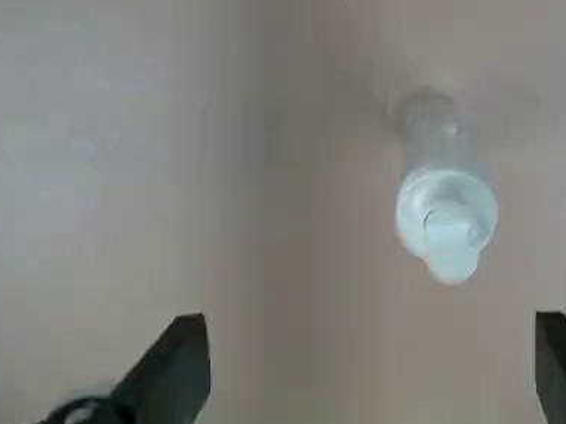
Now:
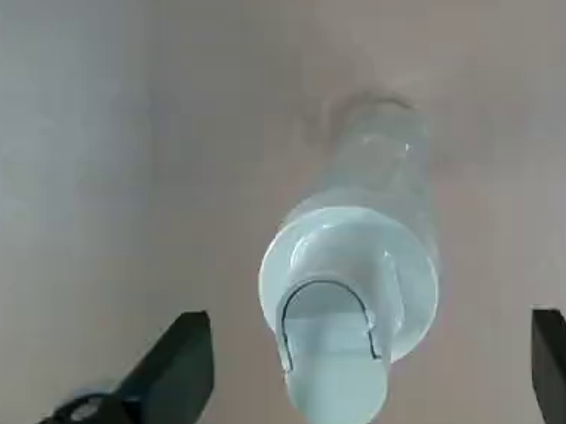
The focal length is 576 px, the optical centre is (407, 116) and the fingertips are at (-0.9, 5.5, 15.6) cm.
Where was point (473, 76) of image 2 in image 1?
[496, 75]
